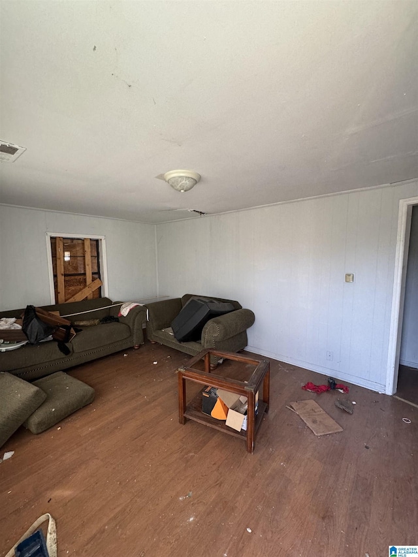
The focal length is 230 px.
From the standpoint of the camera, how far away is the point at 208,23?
72 cm

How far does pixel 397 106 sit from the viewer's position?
1108mm

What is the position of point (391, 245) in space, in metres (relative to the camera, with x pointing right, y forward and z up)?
(1.86, 2.33, 0.34)

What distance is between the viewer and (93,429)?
1948 mm

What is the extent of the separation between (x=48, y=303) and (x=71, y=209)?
145 centimetres

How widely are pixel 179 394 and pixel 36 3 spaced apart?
221 cm

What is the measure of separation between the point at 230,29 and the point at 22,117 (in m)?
1.11

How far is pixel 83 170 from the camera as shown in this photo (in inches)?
74.5

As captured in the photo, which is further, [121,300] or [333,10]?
[121,300]

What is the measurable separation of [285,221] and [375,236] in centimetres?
102

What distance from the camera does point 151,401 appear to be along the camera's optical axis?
2320 millimetres

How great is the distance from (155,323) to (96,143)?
2.68 metres

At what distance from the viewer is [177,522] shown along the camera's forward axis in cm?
126

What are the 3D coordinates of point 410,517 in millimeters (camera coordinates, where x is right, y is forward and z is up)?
(1121, 1269, -1329)

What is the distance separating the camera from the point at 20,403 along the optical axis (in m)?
1.82

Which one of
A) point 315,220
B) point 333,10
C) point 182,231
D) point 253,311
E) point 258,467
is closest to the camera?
point 333,10

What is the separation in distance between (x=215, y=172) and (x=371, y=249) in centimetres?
187

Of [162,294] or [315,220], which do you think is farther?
[162,294]

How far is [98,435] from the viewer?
1.89 metres

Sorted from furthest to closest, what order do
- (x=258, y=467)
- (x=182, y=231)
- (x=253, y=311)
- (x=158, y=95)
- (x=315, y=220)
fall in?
(x=182, y=231), (x=253, y=311), (x=315, y=220), (x=258, y=467), (x=158, y=95)

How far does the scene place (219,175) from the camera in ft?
6.64

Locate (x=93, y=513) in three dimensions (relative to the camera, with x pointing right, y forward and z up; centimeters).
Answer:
(-66, 131, -135)

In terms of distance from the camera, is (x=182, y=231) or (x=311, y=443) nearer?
(x=311, y=443)
